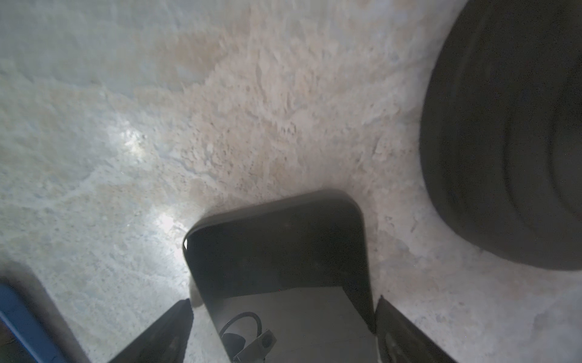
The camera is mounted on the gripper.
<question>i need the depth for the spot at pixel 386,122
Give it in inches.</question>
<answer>Roughly 2.9 inches</answer>
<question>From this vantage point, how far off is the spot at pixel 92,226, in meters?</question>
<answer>Roughly 0.086 meters</answer>
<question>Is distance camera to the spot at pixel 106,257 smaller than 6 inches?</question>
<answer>Yes</answer>
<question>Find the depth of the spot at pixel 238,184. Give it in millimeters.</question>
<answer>Roughly 80 millimeters</answer>
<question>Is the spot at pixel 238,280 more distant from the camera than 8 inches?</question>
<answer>No</answer>
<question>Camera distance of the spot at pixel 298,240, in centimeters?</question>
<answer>Roughly 8.1 centimeters</answer>
